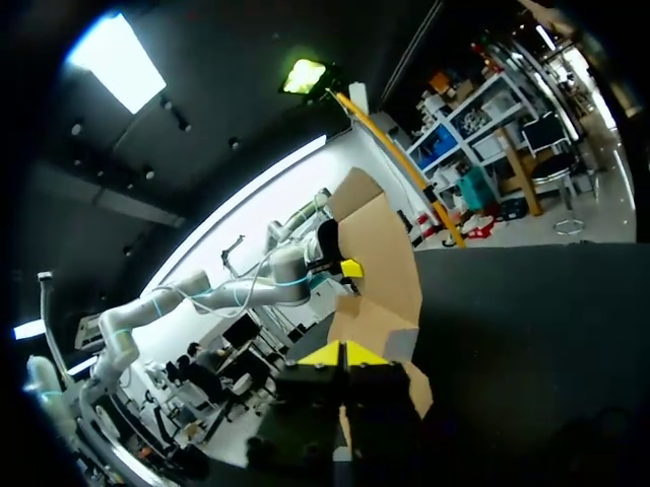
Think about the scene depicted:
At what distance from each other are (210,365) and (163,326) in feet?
5.731

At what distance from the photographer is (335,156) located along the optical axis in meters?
3.401

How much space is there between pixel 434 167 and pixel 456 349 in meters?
3.490

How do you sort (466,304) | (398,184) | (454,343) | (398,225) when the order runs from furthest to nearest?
(398,184), (466,304), (454,343), (398,225)

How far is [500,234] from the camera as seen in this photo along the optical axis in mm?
1824

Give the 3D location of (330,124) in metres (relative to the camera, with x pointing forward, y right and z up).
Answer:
(3.274, -0.172, 2.466)

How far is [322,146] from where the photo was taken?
3.372 metres

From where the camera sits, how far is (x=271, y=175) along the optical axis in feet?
9.968

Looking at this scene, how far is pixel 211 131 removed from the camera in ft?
6.947

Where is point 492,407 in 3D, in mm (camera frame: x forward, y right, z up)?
(148, 170, -164)

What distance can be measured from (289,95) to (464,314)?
3.527 meters

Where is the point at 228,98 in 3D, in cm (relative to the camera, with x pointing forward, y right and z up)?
(176.8, -137.6, 198.8)

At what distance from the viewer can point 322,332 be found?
0.771 metres

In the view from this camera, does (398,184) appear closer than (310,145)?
No

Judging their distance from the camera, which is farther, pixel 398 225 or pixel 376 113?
pixel 376 113

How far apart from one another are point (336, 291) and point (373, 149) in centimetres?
256.7

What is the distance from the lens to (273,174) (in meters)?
3.067

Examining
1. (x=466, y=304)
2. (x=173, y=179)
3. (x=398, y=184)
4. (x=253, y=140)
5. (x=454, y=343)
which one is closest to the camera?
(x=454, y=343)

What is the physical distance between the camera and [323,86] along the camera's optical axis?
83.8cm

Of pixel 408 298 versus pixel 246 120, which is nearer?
pixel 408 298

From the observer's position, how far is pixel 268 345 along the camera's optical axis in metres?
2.284

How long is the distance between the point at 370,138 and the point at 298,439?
156.02 inches

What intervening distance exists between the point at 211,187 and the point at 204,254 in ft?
3.813
